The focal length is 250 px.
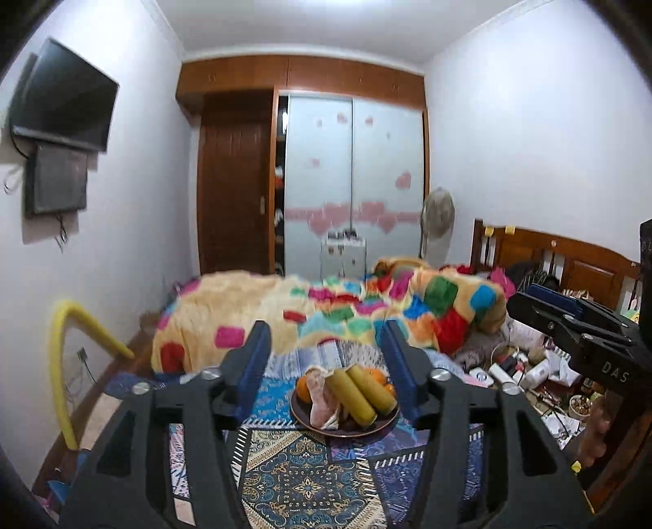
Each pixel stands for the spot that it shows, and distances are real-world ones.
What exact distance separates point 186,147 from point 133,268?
1616 millimetres

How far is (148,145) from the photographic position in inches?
57.59

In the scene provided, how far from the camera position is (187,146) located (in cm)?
229.5

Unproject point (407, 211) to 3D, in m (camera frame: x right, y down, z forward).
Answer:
(0.798, -0.510, 2.368)

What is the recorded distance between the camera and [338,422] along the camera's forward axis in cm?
34.5

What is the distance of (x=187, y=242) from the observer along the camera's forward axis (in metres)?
2.557

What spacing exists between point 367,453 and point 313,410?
0.369 feet

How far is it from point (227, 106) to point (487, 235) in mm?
2776

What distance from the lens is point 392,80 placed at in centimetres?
203.1

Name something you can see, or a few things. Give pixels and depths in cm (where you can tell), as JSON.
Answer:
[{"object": "bright patchwork blanket", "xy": [326, 313]}, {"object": "peeled pomelo wedge", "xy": [322, 398], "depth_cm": 36.3}, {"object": "yellow padded tube", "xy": [56, 366]}, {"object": "brown plate", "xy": [342, 432], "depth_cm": 32.8}]

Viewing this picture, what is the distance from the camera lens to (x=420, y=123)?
2.195 m

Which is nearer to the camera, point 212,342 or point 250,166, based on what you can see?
point 212,342

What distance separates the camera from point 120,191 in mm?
1177

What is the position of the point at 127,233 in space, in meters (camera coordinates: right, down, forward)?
(-1.374, -0.200, 1.319)

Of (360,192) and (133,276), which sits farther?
(360,192)

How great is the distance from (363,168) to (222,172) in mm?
1569

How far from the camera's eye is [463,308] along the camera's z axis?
0.754 meters

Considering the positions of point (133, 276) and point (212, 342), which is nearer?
point (212, 342)
